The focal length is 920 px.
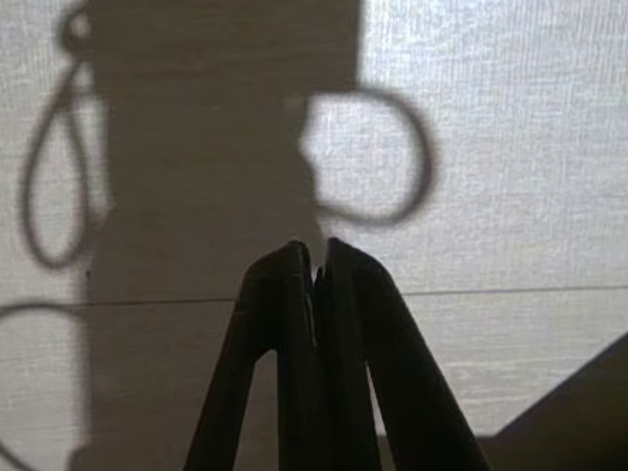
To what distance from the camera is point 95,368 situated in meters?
0.50

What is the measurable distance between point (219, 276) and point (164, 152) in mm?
72

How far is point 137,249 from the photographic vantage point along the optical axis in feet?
1.58

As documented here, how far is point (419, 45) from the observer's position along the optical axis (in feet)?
1.50

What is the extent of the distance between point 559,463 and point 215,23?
30.9cm

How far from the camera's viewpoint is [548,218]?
488mm

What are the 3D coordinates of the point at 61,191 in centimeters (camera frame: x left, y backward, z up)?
(13.0, -46.9, 2.3)

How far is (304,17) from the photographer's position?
44.9 cm

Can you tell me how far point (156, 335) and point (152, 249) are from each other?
0.163 feet

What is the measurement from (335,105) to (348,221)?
0.06 m

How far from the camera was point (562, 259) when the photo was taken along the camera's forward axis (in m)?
0.49

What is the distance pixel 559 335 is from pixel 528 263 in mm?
46

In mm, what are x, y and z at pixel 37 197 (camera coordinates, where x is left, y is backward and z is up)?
(142, -468, 20)

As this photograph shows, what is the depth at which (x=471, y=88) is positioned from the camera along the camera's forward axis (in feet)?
1.52

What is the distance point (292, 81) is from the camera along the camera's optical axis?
0.46 m

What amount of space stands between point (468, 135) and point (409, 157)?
0.03 metres

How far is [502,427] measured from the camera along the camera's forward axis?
526 mm

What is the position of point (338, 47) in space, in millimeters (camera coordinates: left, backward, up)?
(-11, -454, 90)
